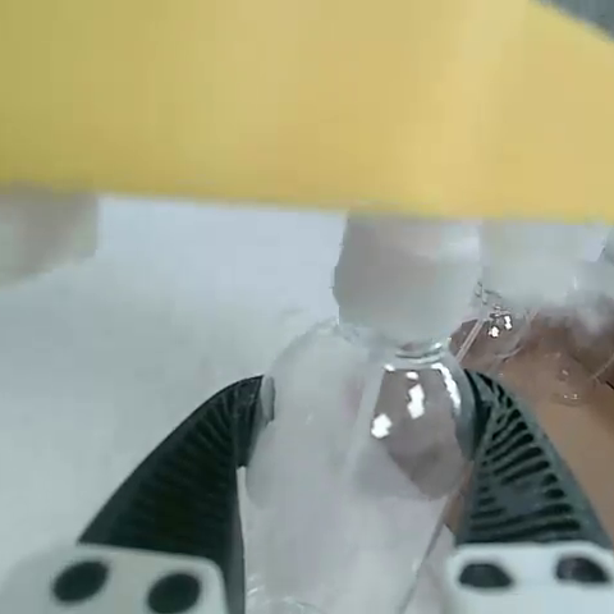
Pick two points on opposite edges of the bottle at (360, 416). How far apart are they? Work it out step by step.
True size ~ 4.2 cm
Edges: (264, 413), (473, 420)
Apparent size = sqrt((473 - 264)**2 + (420 - 413)**2) = 209 px
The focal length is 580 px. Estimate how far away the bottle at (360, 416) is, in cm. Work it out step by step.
Distance = focal length * true size / apparent size = 580 * 4.2 / 209 = 11.7 cm
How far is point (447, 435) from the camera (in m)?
0.114
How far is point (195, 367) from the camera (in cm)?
33.8
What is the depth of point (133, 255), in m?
0.412
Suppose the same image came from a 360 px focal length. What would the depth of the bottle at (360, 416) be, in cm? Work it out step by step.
Distance = focal length * true size / apparent size = 360 * 4.2 / 209 = 7.2 cm
